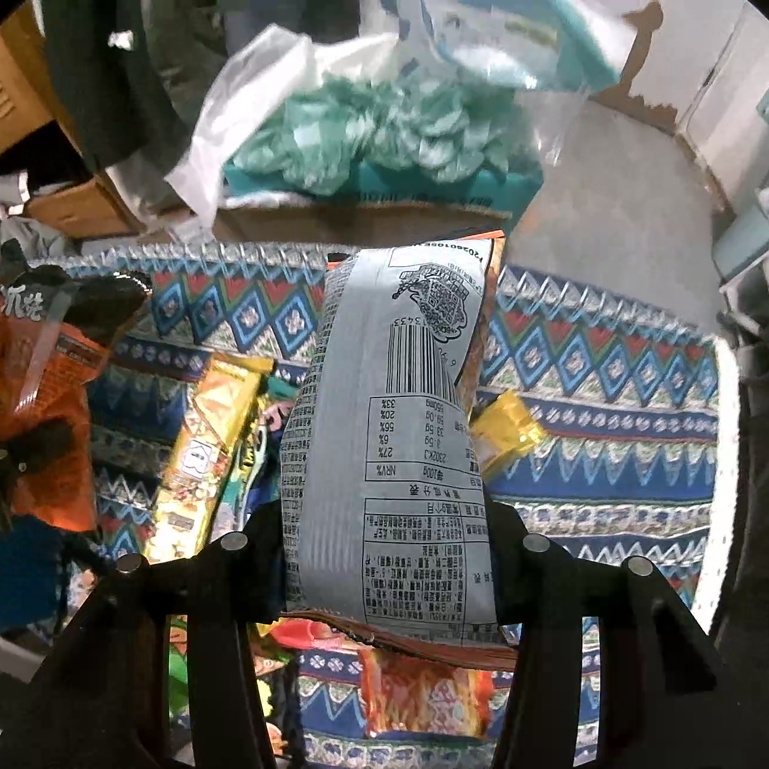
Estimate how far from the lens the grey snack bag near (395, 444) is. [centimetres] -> 8.6cm
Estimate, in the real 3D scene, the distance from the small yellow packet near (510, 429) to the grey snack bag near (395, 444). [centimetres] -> 16.0cm
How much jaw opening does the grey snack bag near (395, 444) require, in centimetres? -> 4.9cm
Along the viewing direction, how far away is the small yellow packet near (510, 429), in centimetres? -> 22.4cm
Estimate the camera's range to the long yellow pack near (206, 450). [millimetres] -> 211mm
